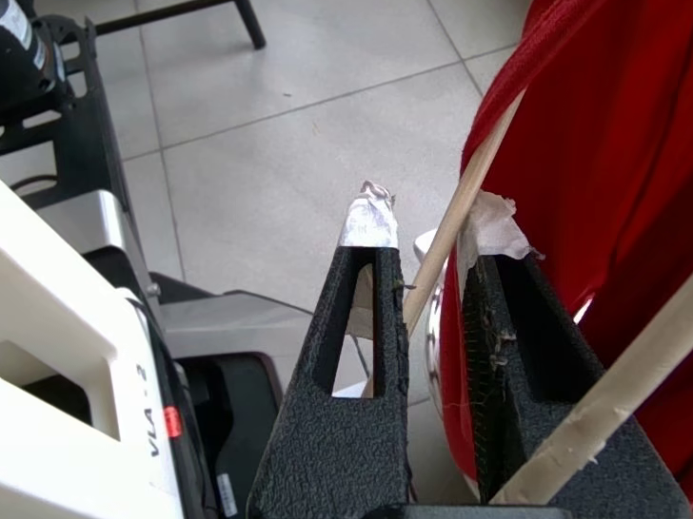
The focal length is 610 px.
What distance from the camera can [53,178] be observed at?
508mm

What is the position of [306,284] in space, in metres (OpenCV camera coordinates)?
(-0.064, 0.040, 1.019)

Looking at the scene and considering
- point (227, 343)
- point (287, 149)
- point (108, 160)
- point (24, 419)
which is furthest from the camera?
point (287, 149)

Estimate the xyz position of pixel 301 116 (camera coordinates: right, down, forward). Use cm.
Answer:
(-8.6, -28.2, 120.3)

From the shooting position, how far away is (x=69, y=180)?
0.50 metres

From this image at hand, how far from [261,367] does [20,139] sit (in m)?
0.32

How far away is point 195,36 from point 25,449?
1287mm

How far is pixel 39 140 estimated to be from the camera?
52.4 cm

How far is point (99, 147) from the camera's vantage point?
0.51 metres

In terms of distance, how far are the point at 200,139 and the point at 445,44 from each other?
53.6cm

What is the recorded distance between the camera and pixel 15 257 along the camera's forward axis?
0.28 metres

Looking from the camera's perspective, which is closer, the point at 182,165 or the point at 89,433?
the point at 89,433

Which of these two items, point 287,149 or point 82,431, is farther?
point 287,149

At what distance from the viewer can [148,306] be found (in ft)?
1.55

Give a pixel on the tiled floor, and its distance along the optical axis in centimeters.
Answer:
[298, 78], 126.0 centimeters

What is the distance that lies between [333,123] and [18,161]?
0.73 metres

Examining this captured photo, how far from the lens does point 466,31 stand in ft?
4.13

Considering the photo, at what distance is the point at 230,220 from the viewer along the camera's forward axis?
110.7 centimetres
